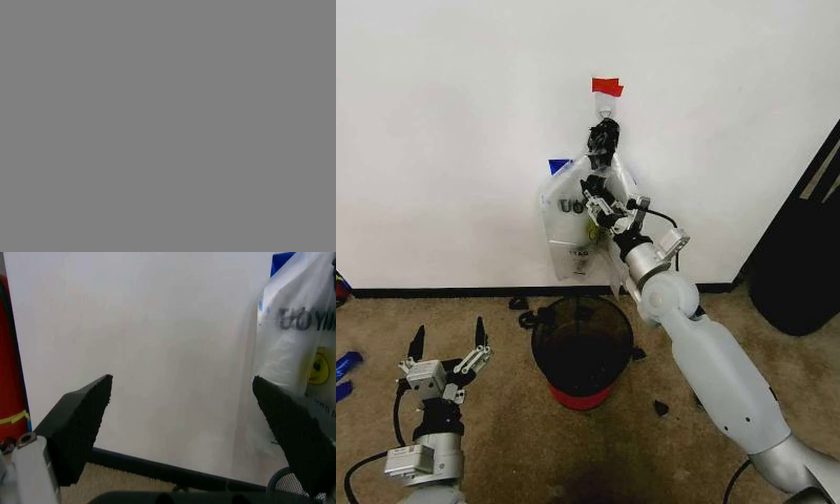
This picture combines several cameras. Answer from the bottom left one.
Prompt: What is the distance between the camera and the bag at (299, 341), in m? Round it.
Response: 0.37

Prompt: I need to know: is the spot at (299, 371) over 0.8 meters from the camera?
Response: no

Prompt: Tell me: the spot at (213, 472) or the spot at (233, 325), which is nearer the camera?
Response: spot at (233, 325)

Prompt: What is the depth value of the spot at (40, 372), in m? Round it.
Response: 0.52

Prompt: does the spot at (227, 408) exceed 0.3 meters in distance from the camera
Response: yes

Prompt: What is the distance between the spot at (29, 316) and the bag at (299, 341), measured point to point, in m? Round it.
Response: 0.68

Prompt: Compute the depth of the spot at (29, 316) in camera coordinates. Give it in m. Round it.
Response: 0.47

